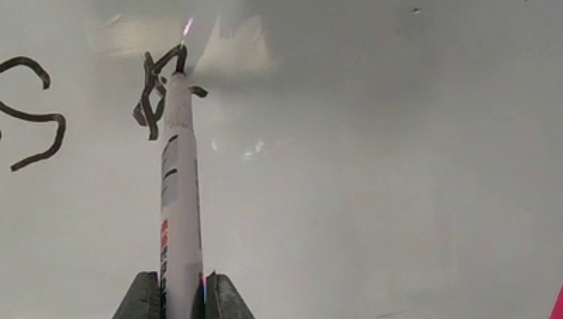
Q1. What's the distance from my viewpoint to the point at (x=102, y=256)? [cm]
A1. 23.7

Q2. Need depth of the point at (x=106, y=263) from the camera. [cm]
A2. 24.0

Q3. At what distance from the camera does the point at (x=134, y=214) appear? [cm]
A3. 22.5

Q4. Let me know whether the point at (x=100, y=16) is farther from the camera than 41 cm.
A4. Nope

